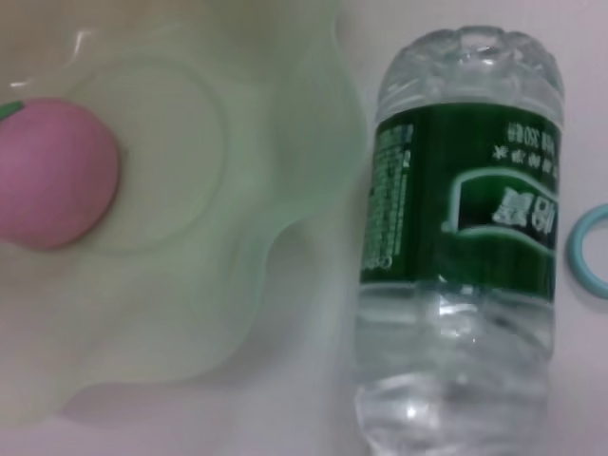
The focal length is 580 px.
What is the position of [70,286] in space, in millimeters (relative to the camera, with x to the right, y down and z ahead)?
(-98, 24, 253)

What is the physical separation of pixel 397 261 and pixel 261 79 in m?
0.12

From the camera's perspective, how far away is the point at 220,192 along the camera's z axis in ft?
0.82

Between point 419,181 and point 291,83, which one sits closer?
point 419,181

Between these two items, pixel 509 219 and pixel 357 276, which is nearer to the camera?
pixel 509 219

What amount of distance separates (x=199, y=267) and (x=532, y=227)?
0.438 ft

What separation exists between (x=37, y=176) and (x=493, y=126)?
167 millimetres

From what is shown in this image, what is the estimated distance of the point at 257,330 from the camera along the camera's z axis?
0.770ft

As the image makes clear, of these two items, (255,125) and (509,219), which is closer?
(509,219)

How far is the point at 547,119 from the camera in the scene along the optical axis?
17.6 centimetres

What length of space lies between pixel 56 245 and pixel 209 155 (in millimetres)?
75

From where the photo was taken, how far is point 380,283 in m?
0.18

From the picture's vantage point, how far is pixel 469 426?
0.518ft

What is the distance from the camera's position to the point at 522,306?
165 millimetres

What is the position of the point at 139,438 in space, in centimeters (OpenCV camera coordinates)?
(-6.4, 8.4, 23.5)

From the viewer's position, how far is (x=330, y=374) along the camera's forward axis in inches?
8.79

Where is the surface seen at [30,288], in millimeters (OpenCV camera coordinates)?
(-117, 25, 256)

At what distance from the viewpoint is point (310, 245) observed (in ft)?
0.78

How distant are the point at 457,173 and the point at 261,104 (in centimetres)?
11.0

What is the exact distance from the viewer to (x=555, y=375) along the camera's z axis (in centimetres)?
20.4

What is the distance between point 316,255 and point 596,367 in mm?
108
